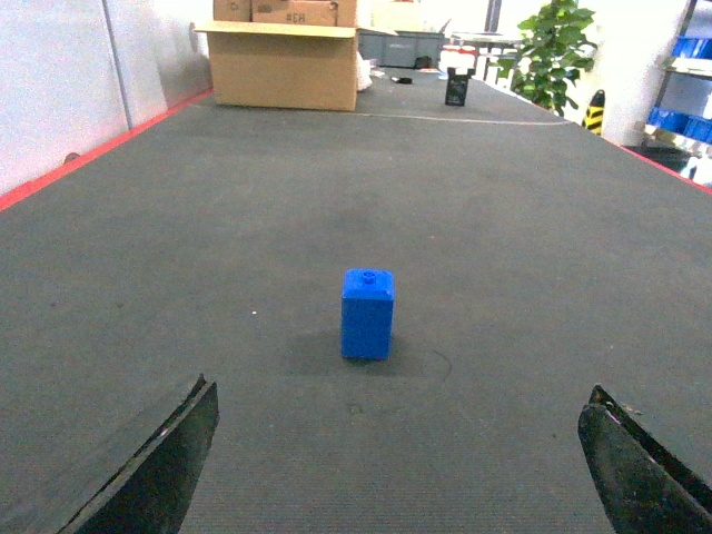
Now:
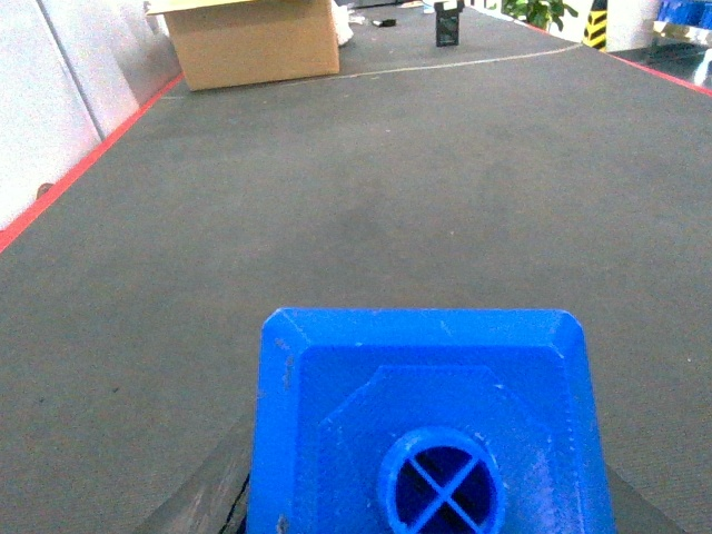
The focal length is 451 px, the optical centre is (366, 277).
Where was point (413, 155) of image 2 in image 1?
[409, 179]
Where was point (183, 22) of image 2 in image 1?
[222, 43]
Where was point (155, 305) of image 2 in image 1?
[163, 252]
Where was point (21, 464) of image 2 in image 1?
[31, 345]
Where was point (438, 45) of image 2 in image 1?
[447, 103]
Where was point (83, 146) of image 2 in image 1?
[113, 130]
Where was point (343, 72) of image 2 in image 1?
[357, 111]
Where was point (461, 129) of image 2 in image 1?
[454, 167]
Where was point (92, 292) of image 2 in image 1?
[108, 236]
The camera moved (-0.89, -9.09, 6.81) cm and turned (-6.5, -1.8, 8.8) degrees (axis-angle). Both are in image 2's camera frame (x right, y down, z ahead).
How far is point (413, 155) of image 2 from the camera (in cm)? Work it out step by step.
Match in image 1: (409, 179)
Lens distortion: small
With the camera's turn undone = (409, 179) rotated by (6.5, 1.8, -8.8) degrees = (405, 117)
Shift in y = 117 − 155 = -38 px
Pixels from centre = 117 − 277 = -160 px
Depth = (focal length × move down − pixels from centre × move ahead) ÷ shift = (451 × (-9.09) − (-160) × 6.81) ÷ (-38) = (-4099.59 − (-1089.6)) ÷ (-38) = -3009.99 ÷ (-38) = 79.2 cm
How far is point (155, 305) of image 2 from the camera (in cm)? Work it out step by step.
Match in image 1: (163, 252)
Lens distortion: small
With the camera's turn undone = (163, 252) rotated by (6.5, 1.8, -8.8) degrees = (173, 231)
Shift in y = 231 − 305 = -74 px
Pixels from centre = 231 − 277 = -46 px
Depth = (focal length × move down − pixels from centre × move ahead) ÷ shift = (451 × (-9.09) − (-46) × 6.81) ÷ (-74) = (-4099.59 − (-313.26)) ÷ (-74) = -3786.33 ÷ (-74) = 51.2 cm
